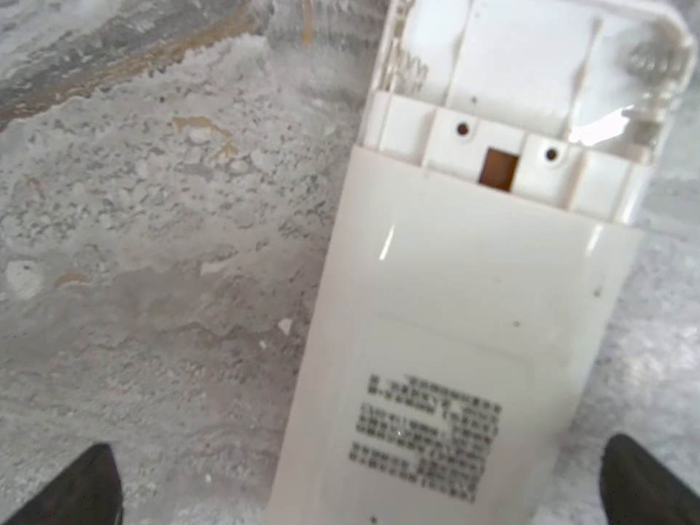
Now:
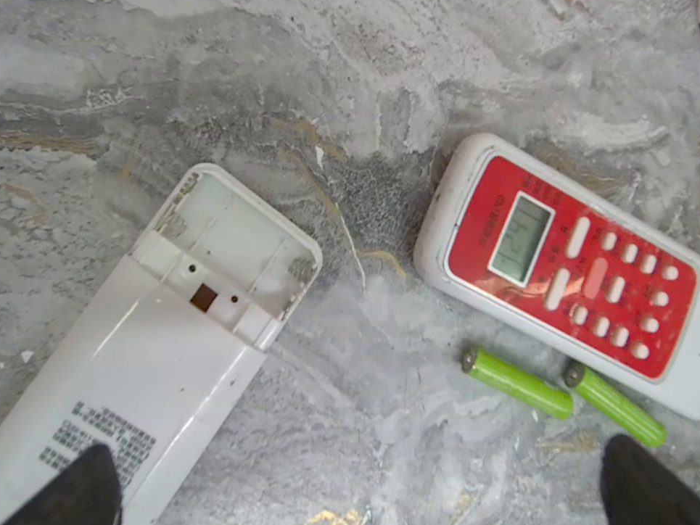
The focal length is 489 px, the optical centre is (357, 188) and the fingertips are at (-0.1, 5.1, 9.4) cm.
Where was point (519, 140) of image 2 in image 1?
out of view
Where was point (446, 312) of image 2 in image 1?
out of view
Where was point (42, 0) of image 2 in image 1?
out of view
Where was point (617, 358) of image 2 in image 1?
out of view
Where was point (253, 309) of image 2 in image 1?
[593, 160]
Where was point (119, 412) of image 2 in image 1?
[432, 379]
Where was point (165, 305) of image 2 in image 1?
[442, 201]
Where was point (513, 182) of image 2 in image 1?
out of view
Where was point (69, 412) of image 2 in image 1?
[364, 392]
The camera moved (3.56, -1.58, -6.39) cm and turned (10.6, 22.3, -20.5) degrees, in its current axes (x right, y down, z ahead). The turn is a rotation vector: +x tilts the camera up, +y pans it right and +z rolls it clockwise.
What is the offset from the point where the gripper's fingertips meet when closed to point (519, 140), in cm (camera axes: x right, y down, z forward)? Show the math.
In image 1: out of view, so can't triangulate
Depth ≈ 18.9 cm
Right of the camera = (x − centre x) × depth / focal length = (519 − 357) × 18.9 / 489 = 6.3 cm
Down from the camera = (y − centre y) × depth / focal length = (140 − 188) × 18.9 / 489 = -1.9 cm
From the fingertips = (right, down, depth) − fingertips = (6.3, -1.9, 18.9) − (-0.1, 5.1, 9.4) = (6.4, -7.0, 9.5) cm
Between the fingers? no
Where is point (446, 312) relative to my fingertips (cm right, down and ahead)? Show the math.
In image 1: out of view, so can't triangulate
Depth ≈ 18.2 cm
Right of the camera ≈ 3.3 cm
Down from the camera ≈ 4.3 cm
From the fingertips = (right, down, depth) − fingertips = (3.3, 4.3, 18.2) − (-0.1, 5.1, 9.4) = (3.4, -0.8, 8.8) cm
Between the fingers? no
